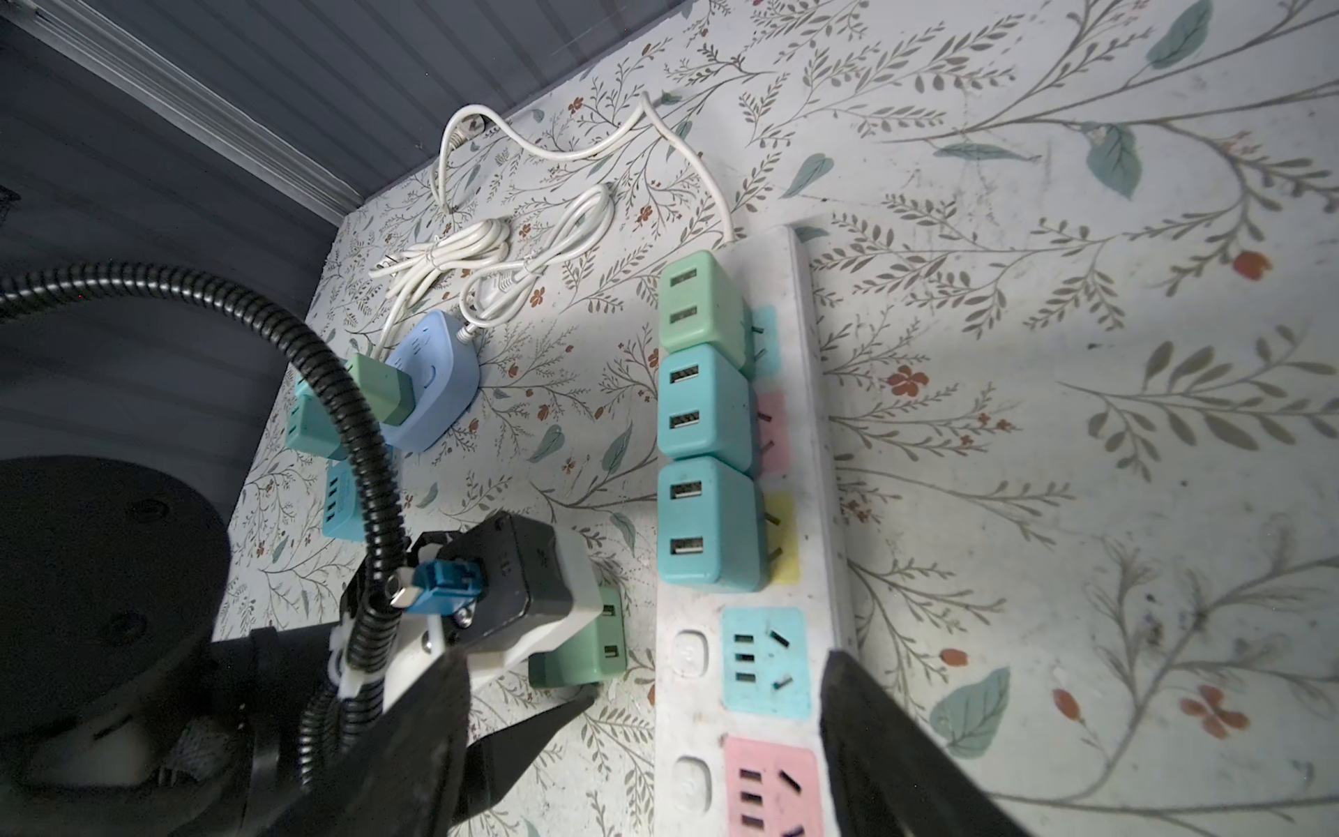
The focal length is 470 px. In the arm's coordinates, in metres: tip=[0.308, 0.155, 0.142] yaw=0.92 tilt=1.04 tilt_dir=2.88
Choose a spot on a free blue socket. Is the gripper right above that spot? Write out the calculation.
Free blue socket: at (765, 664)
Where the gripper would land: (791, 663)
Error right in the image: about -0.011 m
Error up in the image: about -0.001 m
Image right, in the arm's axes = (cos(yaw), sin(yaw)) = (cos(0.92), sin(0.92)) = (0.606, 0.796)
Image up, in the arm's axes = (-sin(yaw), cos(yaw)) = (-0.796, 0.606)
Move = error right * image right + error up * image up = -0.011 * (0.606, 0.796) + (-0.001) * (-0.796, 0.606) = (-0.006, -0.009) m
Target = tip + move = (0.308, 0.155) + (-0.006, -0.009) = (0.302, 0.146) m
Distance to move = sqrt((-0.006)^2 + (-0.009)^2) = 0.011 m
Lined up (within 0.02 m)? 0.011 < 0.02, so yes
